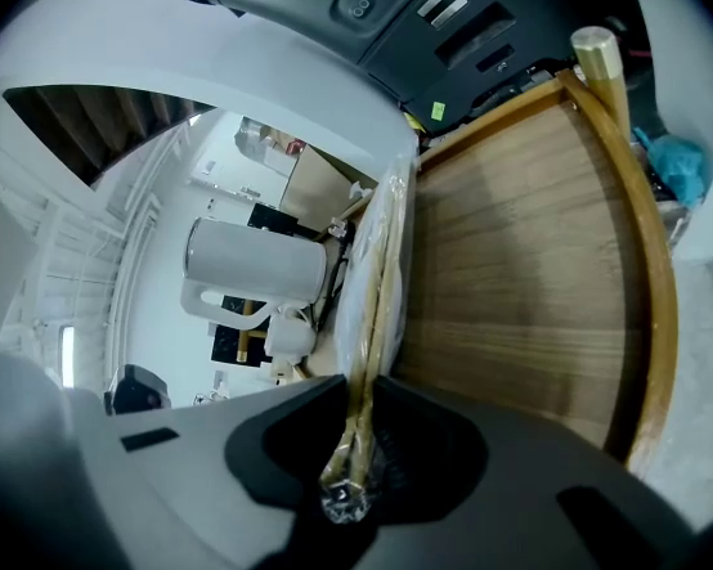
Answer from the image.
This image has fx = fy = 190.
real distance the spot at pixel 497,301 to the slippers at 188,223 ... no slippers in view
